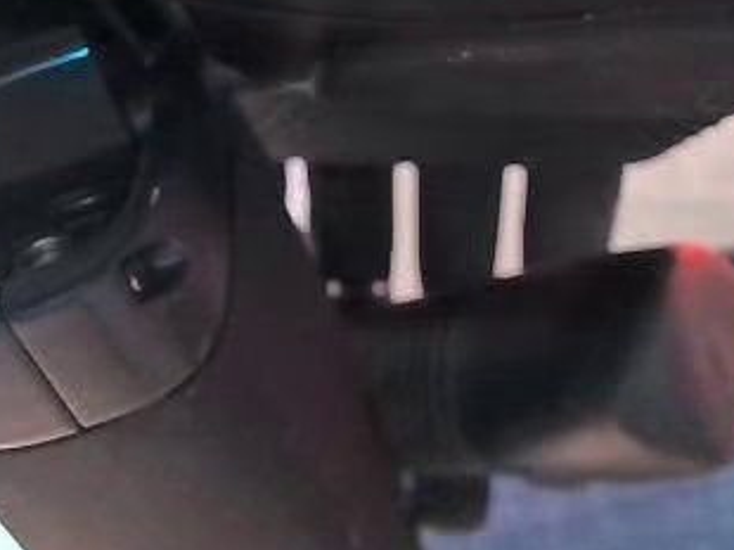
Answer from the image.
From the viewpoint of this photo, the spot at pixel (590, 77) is 0.058 metres away.
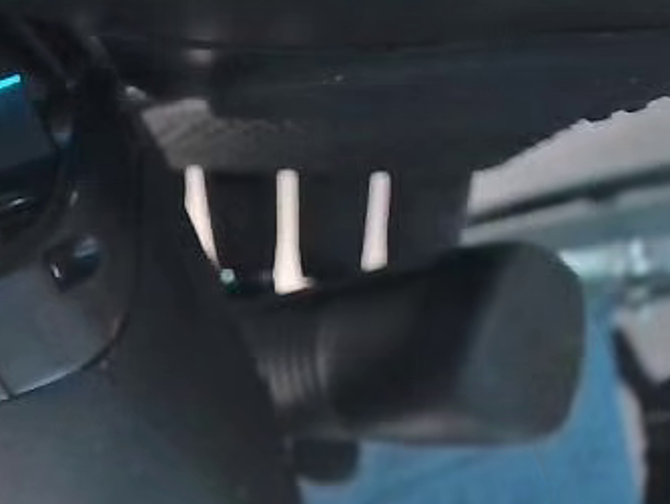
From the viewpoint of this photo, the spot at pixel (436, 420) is 0.090 metres away.
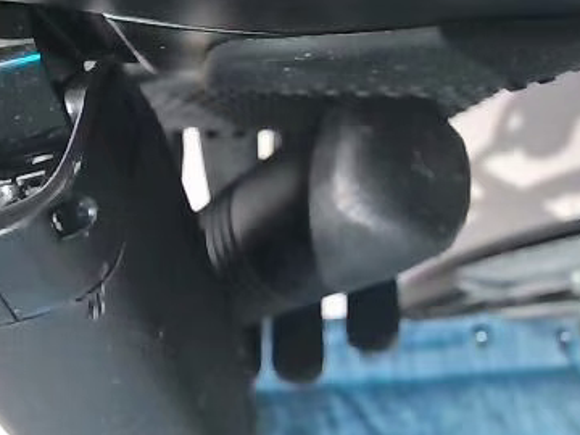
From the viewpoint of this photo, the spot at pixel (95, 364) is 0.058 metres away.
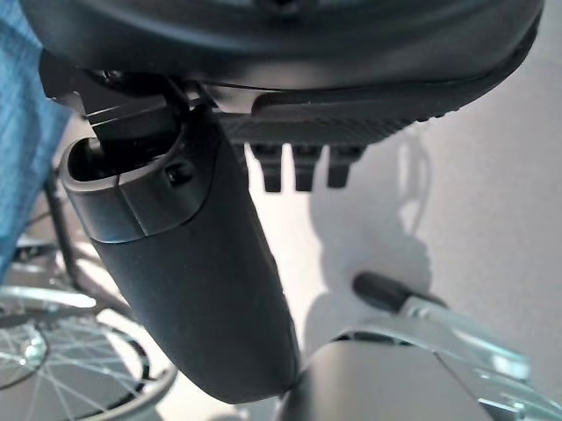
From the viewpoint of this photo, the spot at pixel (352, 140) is 0.084 metres away.
